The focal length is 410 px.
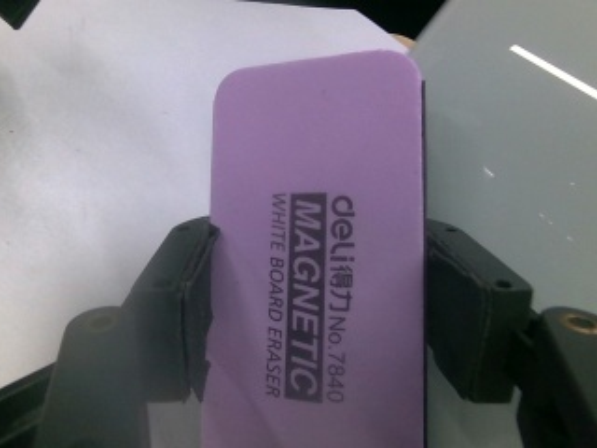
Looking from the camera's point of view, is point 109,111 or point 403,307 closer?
point 403,307

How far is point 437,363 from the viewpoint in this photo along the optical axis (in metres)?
0.081

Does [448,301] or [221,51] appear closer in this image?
[448,301]

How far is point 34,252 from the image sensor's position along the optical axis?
143mm

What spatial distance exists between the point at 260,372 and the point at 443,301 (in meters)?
0.038

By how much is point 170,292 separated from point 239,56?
0.882 feet

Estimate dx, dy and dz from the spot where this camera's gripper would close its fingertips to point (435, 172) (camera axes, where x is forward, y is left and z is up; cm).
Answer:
(0.0, -3.5, 2.0)

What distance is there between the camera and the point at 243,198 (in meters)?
0.086

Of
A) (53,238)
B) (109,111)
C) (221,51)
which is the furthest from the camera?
(221,51)

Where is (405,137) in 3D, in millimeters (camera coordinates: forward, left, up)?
(80, -21, 17)

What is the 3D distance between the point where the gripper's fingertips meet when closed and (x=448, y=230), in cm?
3.8

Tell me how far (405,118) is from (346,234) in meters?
0.025

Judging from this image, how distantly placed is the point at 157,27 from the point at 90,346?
0.969 feet

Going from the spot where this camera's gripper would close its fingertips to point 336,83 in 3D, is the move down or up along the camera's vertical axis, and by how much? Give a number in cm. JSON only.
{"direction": "up", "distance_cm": 3.6}

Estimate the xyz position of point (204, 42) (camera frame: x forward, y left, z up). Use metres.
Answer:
(0.297, 0.070, 0.136)

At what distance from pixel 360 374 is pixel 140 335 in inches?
1.57

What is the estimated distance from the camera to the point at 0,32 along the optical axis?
0.749 feet

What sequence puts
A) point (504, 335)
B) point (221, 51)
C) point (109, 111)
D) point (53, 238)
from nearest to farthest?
point (504, 335) → point (53, 238) → point (109, 111) → point (221, 51)

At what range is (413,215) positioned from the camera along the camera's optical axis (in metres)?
0.077

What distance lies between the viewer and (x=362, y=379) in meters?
0.075

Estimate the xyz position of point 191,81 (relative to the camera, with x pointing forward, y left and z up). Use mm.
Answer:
(255, 69, 91)

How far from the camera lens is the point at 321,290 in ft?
0.257

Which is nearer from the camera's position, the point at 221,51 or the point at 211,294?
the point at 211,294

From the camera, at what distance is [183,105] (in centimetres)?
23.5

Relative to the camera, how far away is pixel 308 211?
0.269 ft

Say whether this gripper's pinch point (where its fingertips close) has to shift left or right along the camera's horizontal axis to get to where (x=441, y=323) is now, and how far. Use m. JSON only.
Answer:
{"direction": "right", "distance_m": 0.025}

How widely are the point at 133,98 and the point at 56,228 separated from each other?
103 millimetres
